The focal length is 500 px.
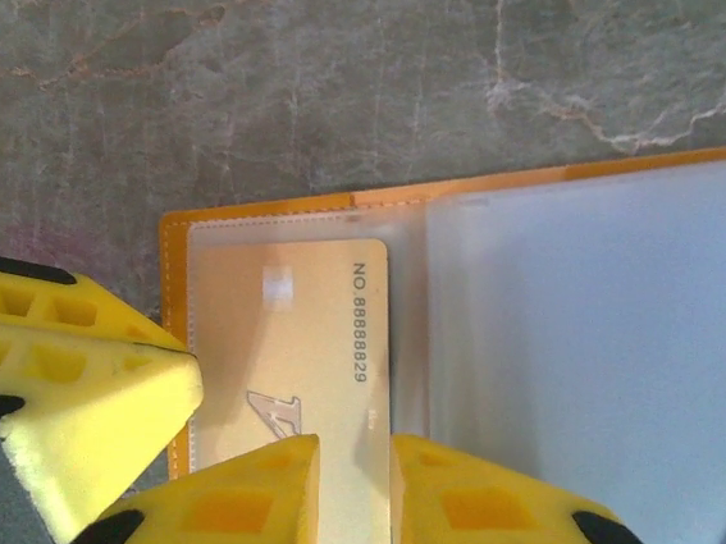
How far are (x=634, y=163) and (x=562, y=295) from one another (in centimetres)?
2.5

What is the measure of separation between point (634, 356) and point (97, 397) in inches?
3.70

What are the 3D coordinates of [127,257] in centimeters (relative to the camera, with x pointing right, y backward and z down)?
(-7.4, -15.6, -0.4)

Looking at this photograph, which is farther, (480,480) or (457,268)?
(457,268)

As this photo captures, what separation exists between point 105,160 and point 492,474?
15.3cm

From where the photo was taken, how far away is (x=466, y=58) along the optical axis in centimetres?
10.1

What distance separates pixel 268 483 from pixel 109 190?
0.128 meters

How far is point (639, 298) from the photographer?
82mm

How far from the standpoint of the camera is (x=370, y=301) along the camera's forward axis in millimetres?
106

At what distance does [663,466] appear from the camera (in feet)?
0.261

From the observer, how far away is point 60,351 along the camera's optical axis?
0.316 ft

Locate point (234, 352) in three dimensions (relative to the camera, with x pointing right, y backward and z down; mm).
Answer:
(-32, -123, 20)

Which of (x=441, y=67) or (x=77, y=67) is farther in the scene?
(x=77, y=67)

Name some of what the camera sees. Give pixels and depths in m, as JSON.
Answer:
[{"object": "gold credit card", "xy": [311, 351], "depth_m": 0.111}]

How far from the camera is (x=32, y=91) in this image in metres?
0.188

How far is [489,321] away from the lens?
3.73 inches

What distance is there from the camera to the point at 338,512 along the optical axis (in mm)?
108

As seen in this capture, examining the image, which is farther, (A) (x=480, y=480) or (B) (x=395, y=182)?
(B) (x=395, y=182)
